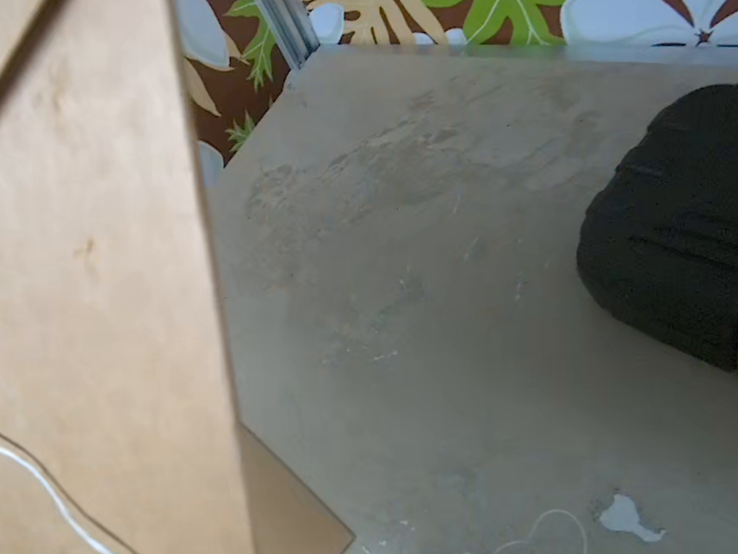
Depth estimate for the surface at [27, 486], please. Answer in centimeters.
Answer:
I'd say 11.1 centimeters.
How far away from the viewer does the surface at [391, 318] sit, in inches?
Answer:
20.1 inches.
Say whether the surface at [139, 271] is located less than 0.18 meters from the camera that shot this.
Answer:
Yes.
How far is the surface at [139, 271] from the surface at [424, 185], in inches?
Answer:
Straight line: 20.4 inches.
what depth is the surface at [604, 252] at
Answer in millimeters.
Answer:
Estimated at 396 millimeters.
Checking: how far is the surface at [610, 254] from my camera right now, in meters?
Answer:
Roughly 0.393 meters from the viewpoint.
